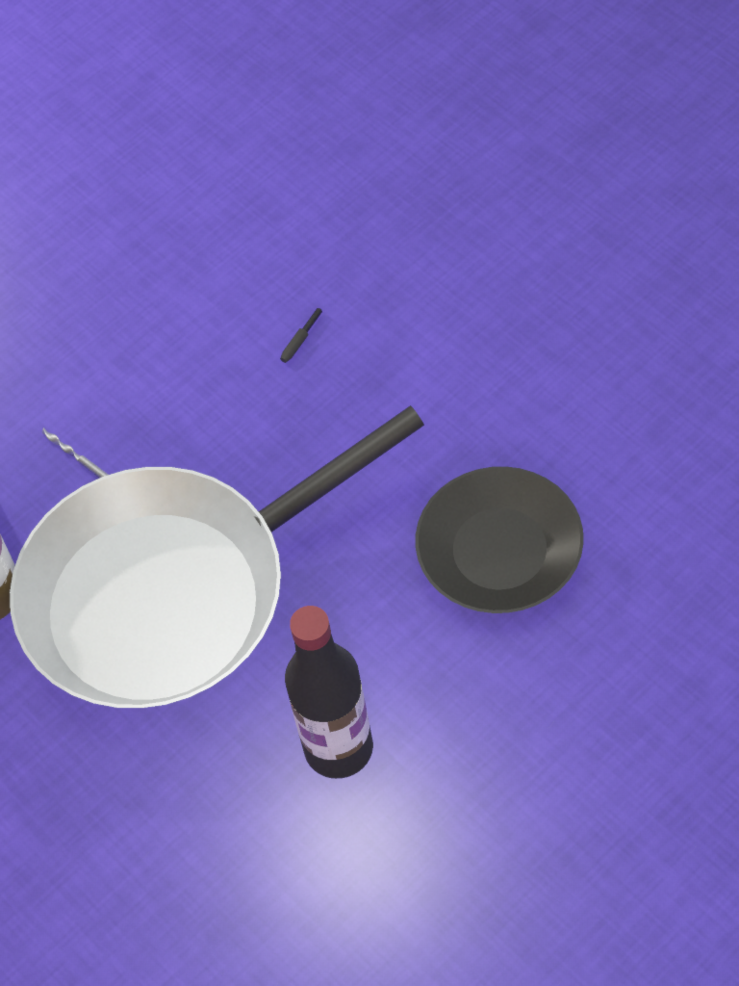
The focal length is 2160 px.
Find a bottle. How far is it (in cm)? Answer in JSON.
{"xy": [326, 698], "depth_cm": 170.8}
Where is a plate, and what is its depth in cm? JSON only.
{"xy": [499, 539], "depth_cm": 193.4}
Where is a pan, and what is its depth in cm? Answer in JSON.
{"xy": [161, 577], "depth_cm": 194.4}
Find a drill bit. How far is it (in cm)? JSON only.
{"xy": [78, 457], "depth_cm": 201.4}
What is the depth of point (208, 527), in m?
1.966
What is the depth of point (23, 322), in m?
2.107
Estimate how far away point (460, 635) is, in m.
1.893
